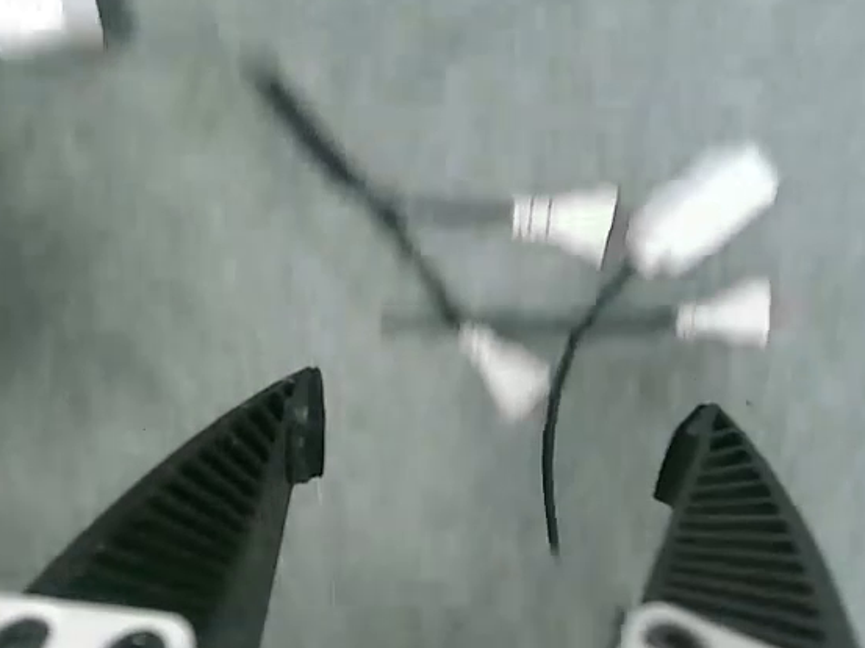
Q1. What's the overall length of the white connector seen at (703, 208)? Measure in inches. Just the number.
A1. 3

